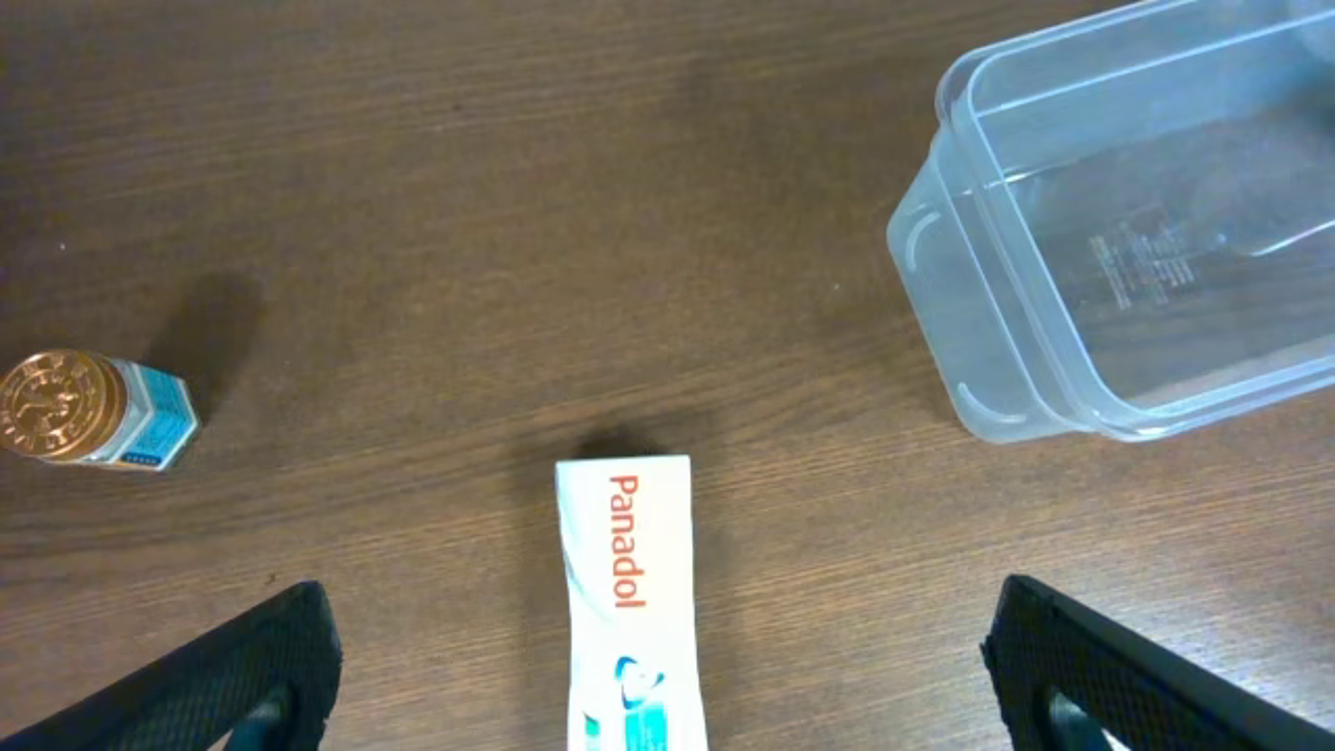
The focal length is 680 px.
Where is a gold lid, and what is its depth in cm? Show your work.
Position in the image: (63, 393)
Edge pixels: (63, 351), (63, 462)
Size in the image = 462 - 351 = 111 px
Actual size: about 3.8 cm
Depth = focal length * actual size / size in the image = 680 * 3.8 / 111 = 23.3 cm
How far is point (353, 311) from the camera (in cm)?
29.4
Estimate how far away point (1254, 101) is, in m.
0.31
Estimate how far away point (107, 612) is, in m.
0.26
